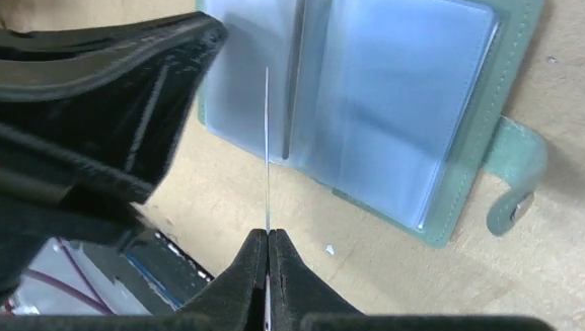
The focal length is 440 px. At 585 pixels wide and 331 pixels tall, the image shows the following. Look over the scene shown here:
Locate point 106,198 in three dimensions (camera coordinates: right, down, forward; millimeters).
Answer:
(-74, 13, 171)

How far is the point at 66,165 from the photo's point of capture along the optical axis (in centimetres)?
14.3

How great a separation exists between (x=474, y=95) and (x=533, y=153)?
28mm

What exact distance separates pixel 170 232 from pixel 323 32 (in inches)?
9.18

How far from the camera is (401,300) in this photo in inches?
8.65

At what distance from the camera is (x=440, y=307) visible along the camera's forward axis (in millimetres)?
206

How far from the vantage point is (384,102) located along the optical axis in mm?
178

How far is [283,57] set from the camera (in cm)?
19.7

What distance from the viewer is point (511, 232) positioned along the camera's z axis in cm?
17.2

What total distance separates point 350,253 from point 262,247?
0.12 metres

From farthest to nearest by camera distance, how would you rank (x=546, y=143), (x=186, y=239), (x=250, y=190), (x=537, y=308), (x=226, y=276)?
(x=186, y=239), (x=250, y=190), (x=537, y=308), (x=546, y=143), (x=226, y=276)

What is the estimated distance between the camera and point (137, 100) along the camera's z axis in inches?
6.96

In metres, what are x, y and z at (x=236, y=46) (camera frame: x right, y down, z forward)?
(-0.027, -0.057, 0.213)

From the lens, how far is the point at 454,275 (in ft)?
0.64

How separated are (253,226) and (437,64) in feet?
0.53

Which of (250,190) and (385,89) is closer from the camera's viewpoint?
(385,89)

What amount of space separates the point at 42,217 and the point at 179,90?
0.271ft

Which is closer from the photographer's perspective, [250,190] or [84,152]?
[84,152]

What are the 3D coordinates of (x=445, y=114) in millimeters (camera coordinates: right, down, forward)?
(55, -18, 163)

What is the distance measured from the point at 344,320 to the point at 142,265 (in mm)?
412

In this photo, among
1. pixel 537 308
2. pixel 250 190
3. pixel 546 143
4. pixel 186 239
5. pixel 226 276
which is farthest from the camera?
pixel 186 239

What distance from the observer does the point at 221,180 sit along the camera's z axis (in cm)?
28.5

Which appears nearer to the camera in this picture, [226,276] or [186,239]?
[226,276]
